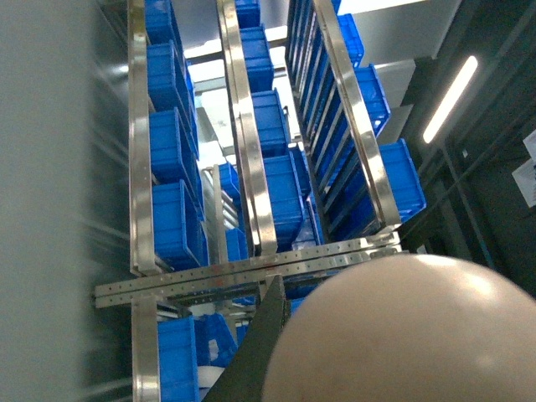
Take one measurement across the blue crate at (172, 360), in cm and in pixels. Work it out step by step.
Actual size ≈ 15.4 cm
Edge pixels: (159, 361), (196, 359)
Size in pixels = sqrt((196 - 159)^2 + (361 - 359)^2) = 37 px
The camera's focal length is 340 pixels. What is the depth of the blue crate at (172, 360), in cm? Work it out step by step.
Depth = focal length * actual size / size in pixels = 340 * 15.4 / 37 = 141.5 cm
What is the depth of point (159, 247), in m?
1.567
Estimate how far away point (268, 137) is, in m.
1.749
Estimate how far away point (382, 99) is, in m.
1.827
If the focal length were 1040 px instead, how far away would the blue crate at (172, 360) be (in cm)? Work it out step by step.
Depth = focal length * actual size / size in pixels = 1040 * 15.4 / 37 = 432.9 cm
